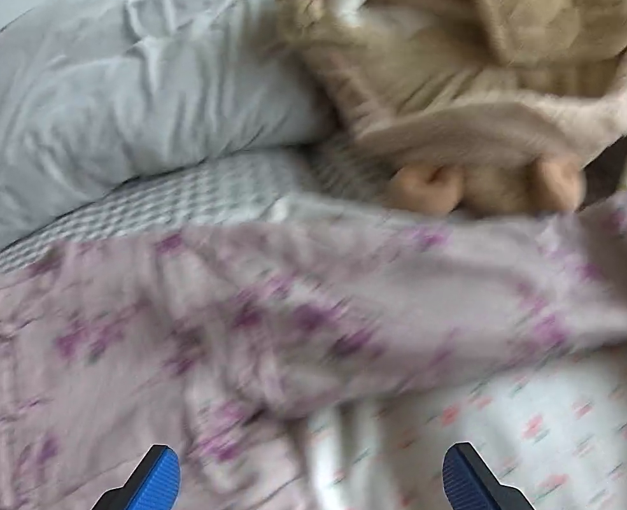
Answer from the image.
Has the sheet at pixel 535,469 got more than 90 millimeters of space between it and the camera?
yes
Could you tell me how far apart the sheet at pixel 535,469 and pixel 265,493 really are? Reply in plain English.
I'd say 194 millimeters.
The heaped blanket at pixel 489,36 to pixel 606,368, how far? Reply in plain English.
Straight line: 445 millimeters.
